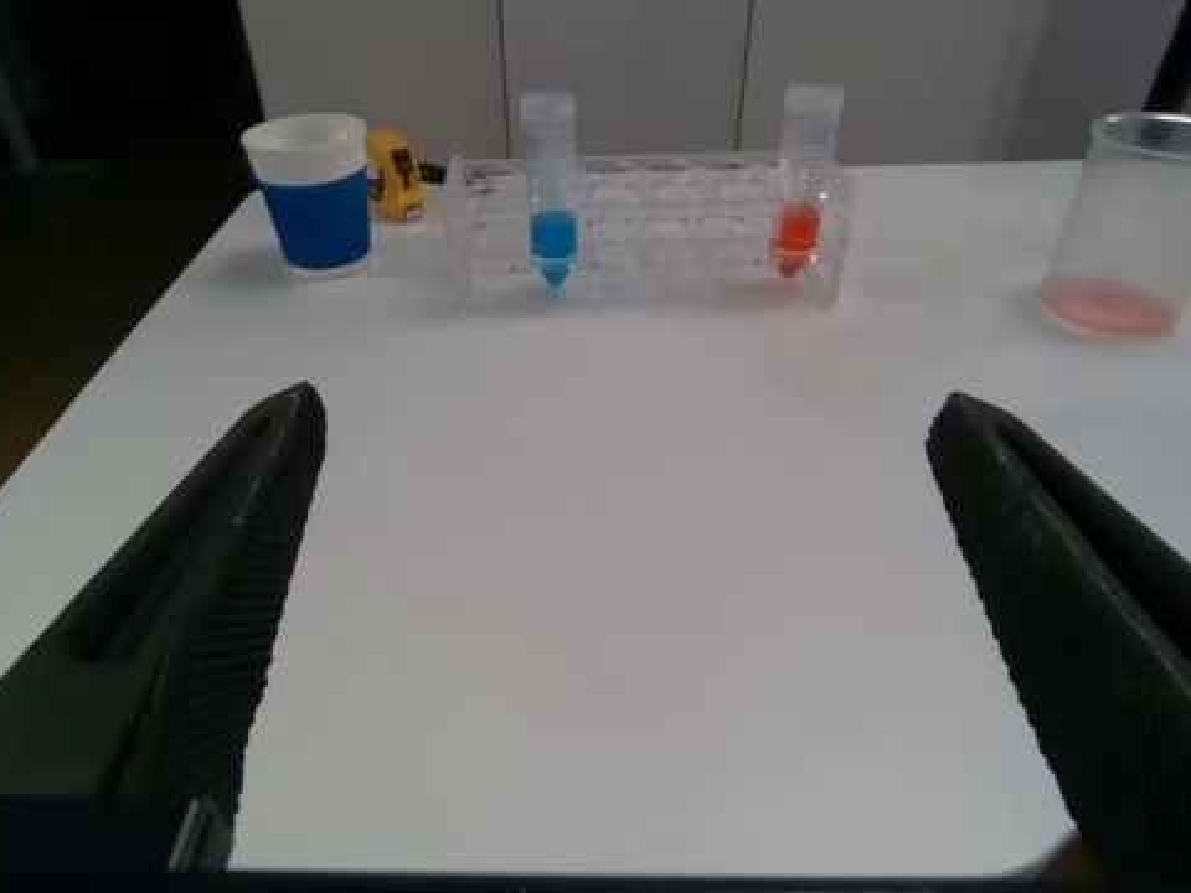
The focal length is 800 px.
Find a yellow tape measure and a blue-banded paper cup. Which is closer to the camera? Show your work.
Yellow tape measure: at (393, 162), depth ≈ 59.6 cm
Blue-banded paper cup: at (303, 147), depth ≈ 53.0 cm
Depths: 53.0 < 59.6
Closer: blue-banded paper cup
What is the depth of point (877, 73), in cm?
115.8
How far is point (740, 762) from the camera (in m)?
0.25
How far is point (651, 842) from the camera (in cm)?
23.2
